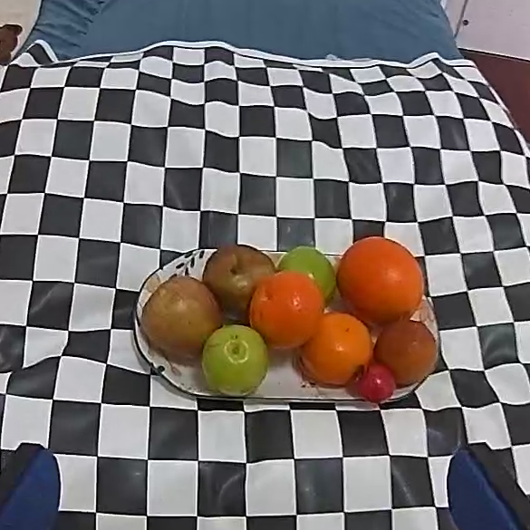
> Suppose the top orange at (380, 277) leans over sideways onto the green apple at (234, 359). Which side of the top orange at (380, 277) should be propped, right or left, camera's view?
Left.
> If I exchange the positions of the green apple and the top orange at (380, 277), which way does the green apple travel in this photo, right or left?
Right.
